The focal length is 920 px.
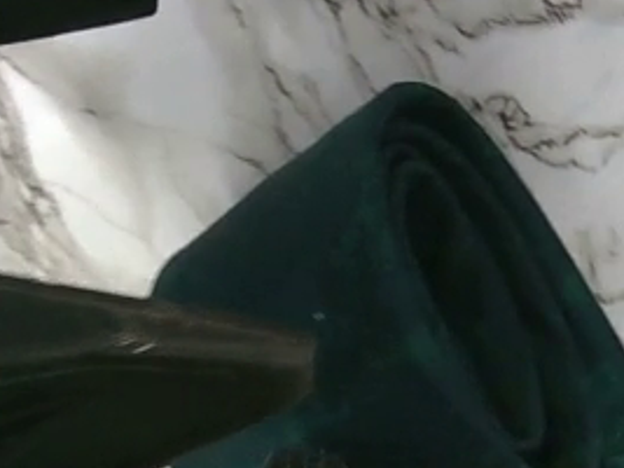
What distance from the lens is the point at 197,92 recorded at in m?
0.227

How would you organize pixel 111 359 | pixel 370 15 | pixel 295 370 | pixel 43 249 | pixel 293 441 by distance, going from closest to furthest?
pixel 111 359
pixel 295 370
pixel 293 441
pixel 370 15
pixel 43 249

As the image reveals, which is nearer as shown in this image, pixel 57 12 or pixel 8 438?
pixel 8 438

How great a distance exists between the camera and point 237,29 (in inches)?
8.51

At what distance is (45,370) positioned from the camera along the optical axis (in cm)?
9.5

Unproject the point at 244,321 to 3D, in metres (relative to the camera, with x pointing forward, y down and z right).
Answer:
(0.118, 0.011, -0.009)

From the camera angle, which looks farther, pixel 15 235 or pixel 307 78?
pixel 15 235

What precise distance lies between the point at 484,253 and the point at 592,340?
0.108 ft

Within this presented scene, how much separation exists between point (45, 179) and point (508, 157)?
0.140 meters

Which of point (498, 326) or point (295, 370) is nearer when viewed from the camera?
point (295, 370)

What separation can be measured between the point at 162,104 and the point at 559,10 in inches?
4.06

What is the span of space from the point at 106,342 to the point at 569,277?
0.109m

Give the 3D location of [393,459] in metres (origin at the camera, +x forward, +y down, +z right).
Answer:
(0.143, 0.036, 0.013)

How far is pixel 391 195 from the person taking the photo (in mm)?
149

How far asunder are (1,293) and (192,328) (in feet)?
0.080

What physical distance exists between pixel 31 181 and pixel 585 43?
0.538 feet

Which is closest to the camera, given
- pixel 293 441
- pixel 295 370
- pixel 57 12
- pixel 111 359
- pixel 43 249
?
pixel 111 359

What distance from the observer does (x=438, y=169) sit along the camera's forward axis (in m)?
0.166

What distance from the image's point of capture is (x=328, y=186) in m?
0.154

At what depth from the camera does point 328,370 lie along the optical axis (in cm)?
14.4

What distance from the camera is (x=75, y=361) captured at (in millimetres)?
97

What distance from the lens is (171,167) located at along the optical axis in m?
0.238

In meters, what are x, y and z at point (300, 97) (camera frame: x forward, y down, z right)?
(0.211, -0.030, -0.002)
